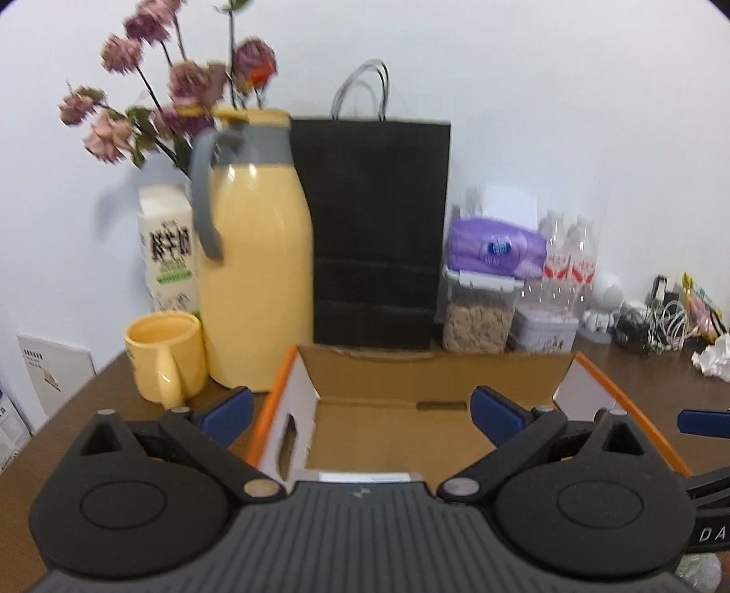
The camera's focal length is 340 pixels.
Point (284, 421) sits 26 centimetres from the camera.
Looking at point (390, 300) and point (226, 206), the camera sits closer to point (226, 206).
The vector from point (322, 314) to point (226, 206) has a length of 23 centimetres.
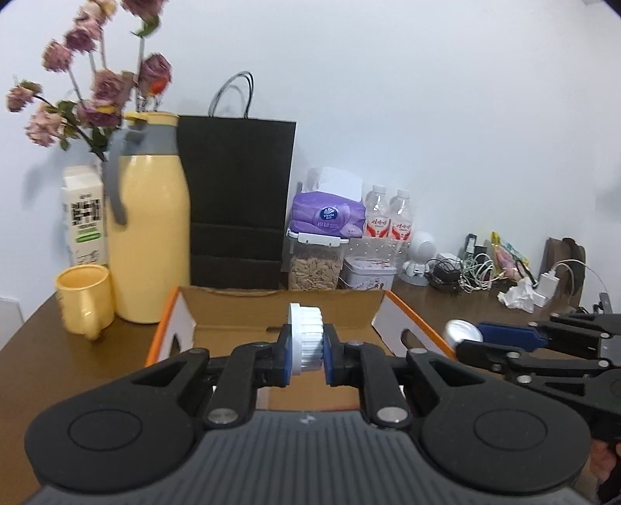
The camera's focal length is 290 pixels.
Point (224, 404) sits 6 centimetres from the camera.
Looking at point (331, 205) and point (147, 246), the camera sits closer to point (147, 246).
The vector from point (151, 310) to point (147, 246) has a length of 10 centimetres.
